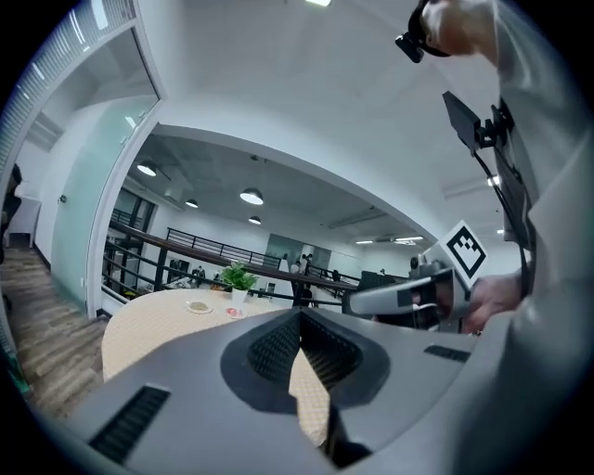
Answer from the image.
Let me know the depth of the spot at (253, 229). (Unit: metres) Tell me briefly. 6.58m.
So how far away from us is the spot at (226, 250) in this picture? (Unit: metres) Tell me briefly. 6.34m from the camera.
What depth would a depth sensor at the camera report for the spot at (283, 260)? (Unit: metres) Tell me briefly. 6.67m.
distance camera the spot at (367, 173)
(Unit: metres) Tell me briefly. Roughly 1.57m.
